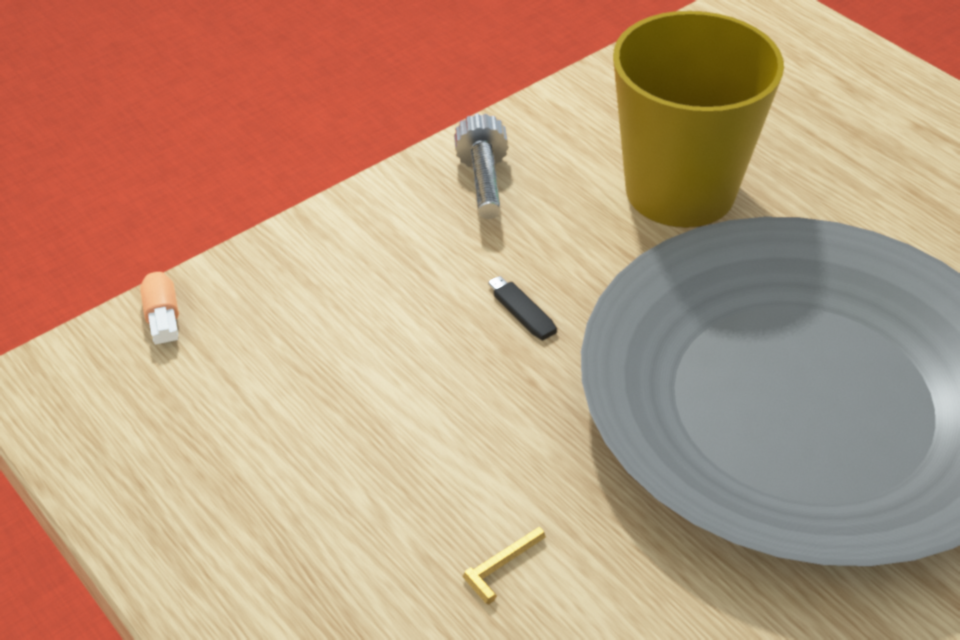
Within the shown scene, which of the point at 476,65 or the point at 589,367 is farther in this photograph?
the point at 476,65

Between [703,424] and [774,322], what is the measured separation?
7.5 cm

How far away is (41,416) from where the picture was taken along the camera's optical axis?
60.9cm

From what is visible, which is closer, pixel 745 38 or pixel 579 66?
pixel 745 38

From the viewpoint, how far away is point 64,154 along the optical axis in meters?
1.92

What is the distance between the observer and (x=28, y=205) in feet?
6.06

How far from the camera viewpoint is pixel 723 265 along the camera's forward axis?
65.5cm

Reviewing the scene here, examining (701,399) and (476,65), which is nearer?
(701,399)

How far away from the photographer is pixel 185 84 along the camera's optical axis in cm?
203.8

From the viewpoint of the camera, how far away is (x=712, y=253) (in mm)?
656

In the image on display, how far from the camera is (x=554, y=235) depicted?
2.268 ft

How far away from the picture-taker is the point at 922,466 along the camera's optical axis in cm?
58.2

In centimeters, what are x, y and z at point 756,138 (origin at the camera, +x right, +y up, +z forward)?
(13.6, 9.0, 66.3)

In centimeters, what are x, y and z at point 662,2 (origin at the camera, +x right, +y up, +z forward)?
(29.7, 51.6, 218.5)

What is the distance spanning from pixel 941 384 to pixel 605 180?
0.21 metres

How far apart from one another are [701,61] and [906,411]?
0.694ft

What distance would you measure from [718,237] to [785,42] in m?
0.21
